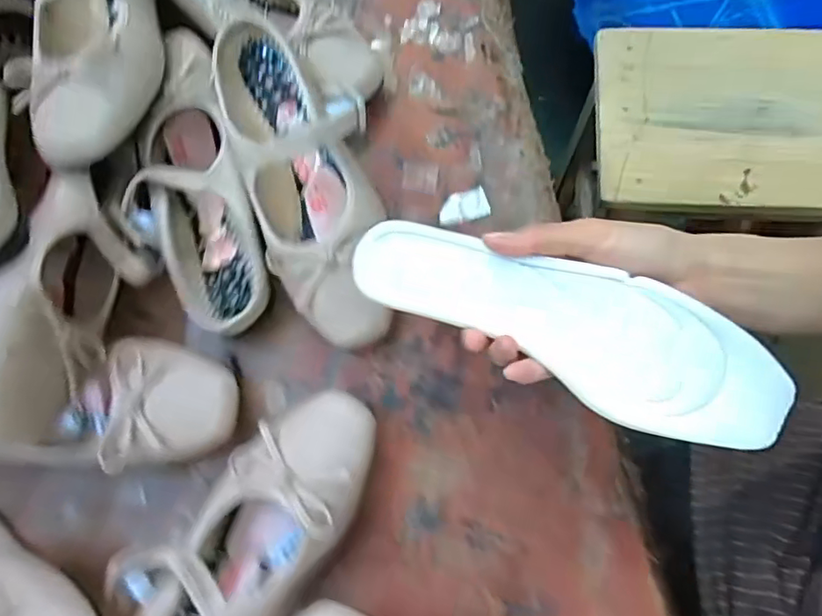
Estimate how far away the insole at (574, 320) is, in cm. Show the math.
Edges: (379, 224), (784, 425)
Real size ≈ 24.6 cm
Size in pixels = sqrt((784 - 379)^2 + (425 - 224)^2) = 452 px
Focal length ≈ 560 px
Distance = focal length * real size / size in pixels = 560 * 24.6 / 452 = 30.5 cm
